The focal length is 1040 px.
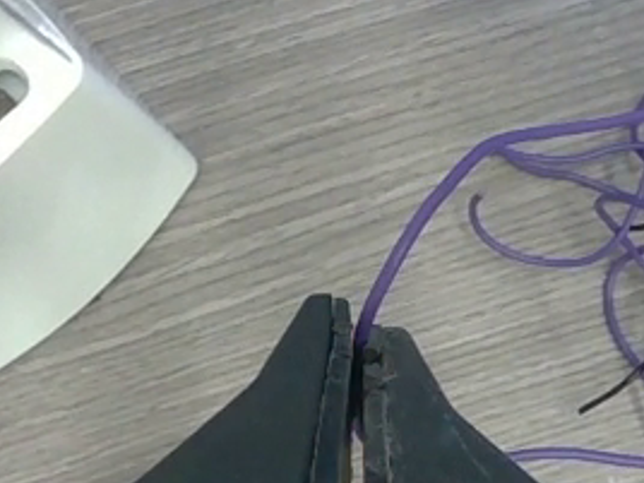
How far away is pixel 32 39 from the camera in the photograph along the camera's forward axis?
0.203m

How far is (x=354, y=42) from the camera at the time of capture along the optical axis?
0.887ft

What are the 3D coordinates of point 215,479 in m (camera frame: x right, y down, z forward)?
(-0.009, 0.020, 0.087)

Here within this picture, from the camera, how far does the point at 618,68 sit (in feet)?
0.861

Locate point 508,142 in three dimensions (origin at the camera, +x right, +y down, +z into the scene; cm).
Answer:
(4.7, -2.5, 26.0)

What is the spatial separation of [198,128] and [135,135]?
3.9cm

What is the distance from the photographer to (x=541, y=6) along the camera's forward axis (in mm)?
268

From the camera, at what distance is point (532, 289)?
0.251 metres

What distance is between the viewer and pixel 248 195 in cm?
26.3

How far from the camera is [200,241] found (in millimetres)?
261

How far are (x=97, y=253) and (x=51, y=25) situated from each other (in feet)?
0.203

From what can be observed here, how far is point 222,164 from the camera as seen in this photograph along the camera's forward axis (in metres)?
0.266

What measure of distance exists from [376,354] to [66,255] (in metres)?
0.133

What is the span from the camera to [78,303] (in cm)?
25.5

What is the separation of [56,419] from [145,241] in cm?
4.8

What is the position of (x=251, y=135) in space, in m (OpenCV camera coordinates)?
(-0.018, -0.027, 0.267)

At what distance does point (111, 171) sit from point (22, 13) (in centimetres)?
4.5
